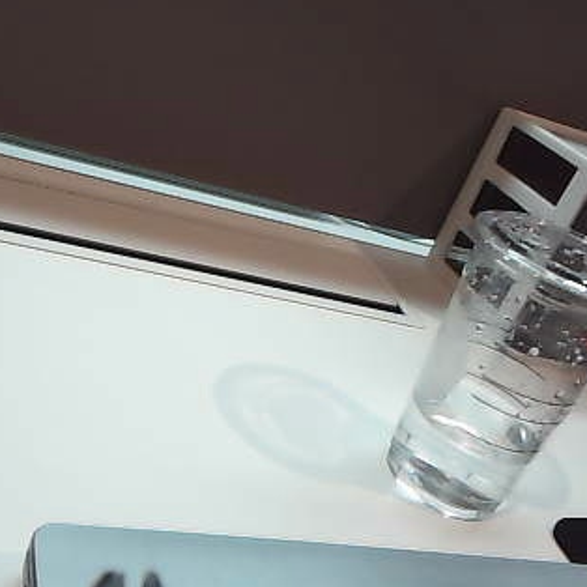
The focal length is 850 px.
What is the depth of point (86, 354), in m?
0.460
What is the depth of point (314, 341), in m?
0.570
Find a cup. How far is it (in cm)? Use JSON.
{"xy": [548, 300], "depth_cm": 38.3}
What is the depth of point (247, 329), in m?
0.551
